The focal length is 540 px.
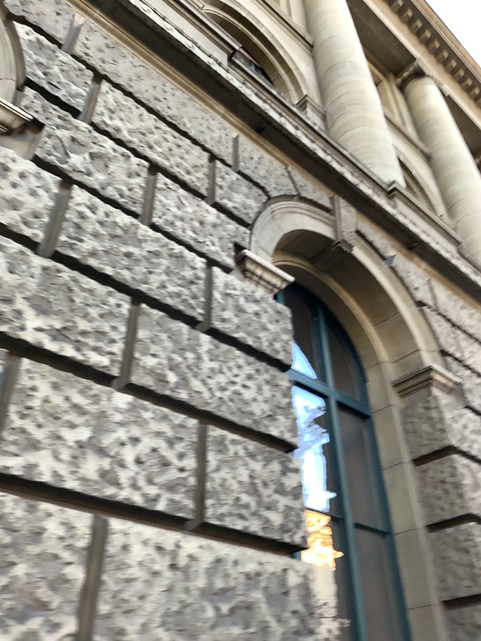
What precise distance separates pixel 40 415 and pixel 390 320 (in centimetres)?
359

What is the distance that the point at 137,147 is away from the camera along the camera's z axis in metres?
3.22

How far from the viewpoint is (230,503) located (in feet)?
7.84

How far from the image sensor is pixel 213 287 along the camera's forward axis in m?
3.07

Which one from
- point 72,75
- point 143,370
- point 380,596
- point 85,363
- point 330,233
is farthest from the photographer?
point 330,233

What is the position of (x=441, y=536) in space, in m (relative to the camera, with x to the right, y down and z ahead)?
(1.42, 1.56, 3.78)

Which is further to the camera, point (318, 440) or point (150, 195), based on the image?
point (318, 440)

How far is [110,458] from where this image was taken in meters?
2.08

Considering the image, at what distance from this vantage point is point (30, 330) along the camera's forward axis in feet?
6.97

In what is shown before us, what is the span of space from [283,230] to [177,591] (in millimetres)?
2865

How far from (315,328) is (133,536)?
122 inches

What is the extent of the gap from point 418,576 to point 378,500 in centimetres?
81

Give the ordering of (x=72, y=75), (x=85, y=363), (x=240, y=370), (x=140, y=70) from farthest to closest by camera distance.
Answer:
(x=140, y=70)
(x=72, y=75)
(x=240, y=370)
(x=85, y=363)

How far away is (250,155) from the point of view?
4238 millimetres

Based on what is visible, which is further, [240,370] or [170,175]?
[170,175]

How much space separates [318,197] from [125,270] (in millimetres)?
2566

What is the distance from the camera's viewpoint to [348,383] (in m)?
4.86

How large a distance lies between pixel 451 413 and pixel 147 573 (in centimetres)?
301

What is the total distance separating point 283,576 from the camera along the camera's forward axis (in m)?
2.41

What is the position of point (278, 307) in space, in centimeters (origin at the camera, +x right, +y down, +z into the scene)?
(25, -4, 345)

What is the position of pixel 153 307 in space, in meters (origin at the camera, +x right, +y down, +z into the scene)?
(-0.43, -0.03, 2.67)

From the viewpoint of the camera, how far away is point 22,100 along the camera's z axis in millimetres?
2713

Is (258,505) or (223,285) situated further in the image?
(223,285)
